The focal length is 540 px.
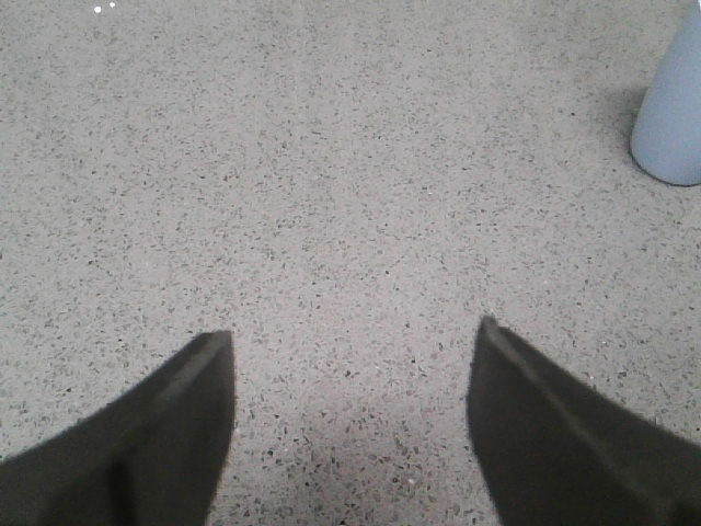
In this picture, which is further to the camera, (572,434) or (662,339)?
(662,339)

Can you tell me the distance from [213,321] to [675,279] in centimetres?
25.4

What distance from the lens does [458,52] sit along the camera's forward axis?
0.406 meters

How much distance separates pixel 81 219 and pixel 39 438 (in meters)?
0.120

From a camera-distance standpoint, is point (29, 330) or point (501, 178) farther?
point (501, 178)

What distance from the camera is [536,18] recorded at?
0.433 meters

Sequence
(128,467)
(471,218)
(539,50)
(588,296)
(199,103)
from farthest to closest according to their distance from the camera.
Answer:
(539,50) → (199,103) → (471,218) → (588,296) → (128,467)

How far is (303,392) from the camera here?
258 millimetres

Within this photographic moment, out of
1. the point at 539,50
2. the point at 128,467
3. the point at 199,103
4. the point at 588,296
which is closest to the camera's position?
the point at 128,467

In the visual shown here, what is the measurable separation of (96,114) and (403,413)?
270 millimetres

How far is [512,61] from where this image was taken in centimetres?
40.2

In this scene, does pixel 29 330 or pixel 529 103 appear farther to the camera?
pixel 529 103

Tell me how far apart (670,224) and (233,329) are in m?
0.262

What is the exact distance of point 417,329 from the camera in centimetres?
27.9

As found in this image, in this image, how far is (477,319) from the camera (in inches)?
11.15

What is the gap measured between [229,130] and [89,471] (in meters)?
0.305

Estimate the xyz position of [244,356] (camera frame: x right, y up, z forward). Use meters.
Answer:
(-0.053, -0.058, 0.266)

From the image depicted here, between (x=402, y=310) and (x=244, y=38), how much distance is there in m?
0.246

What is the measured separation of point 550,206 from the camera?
1.073 feet

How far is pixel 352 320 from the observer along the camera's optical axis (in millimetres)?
280

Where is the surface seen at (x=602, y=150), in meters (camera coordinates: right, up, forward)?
(0.165, 0.058, 0.355)

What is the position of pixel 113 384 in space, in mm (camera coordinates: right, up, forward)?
(-113, -69, 257)

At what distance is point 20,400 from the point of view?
25.0cm
